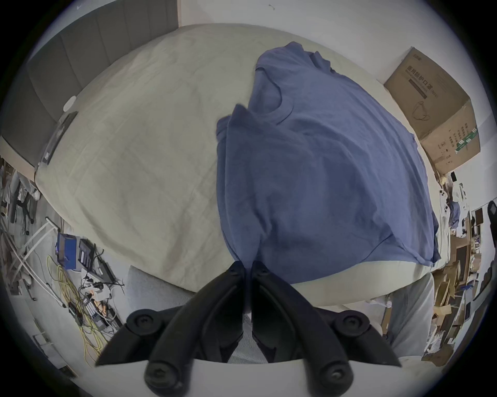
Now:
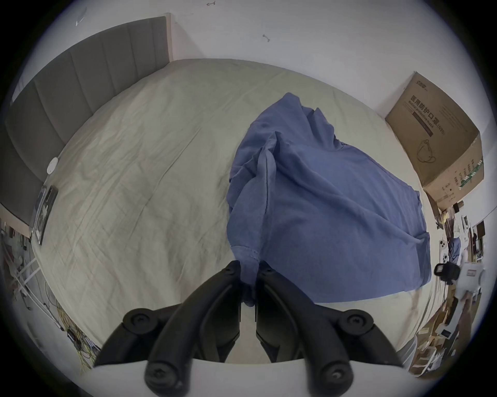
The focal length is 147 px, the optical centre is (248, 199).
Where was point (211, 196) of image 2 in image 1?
[242, 75]
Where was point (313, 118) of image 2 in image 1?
[313, 56]
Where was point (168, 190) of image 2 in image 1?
[206, 73]
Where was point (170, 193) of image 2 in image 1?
[208, 74]
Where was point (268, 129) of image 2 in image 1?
[278, 55]
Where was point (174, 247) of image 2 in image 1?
[212, 94]
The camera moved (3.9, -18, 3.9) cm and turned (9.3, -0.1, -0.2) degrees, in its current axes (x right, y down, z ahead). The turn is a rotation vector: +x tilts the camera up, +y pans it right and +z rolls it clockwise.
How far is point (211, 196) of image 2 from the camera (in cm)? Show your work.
Match in image 1: (242, 75)
Lens distortion: too large to triangulate
Depth ≈ 19.3 cm
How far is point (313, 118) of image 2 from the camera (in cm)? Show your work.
Match in image 1: (313, 56)
Lens distortion: too large to triangulate
Depth ≈ 29.3 cm
